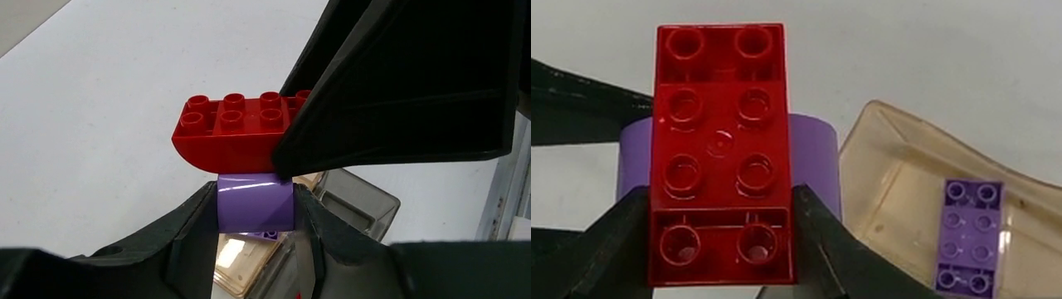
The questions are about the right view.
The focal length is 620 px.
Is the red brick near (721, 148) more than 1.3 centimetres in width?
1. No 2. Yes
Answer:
2
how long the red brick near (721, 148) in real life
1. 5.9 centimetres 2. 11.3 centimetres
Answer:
1
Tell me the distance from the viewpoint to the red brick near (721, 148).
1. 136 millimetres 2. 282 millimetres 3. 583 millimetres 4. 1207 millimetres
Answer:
1
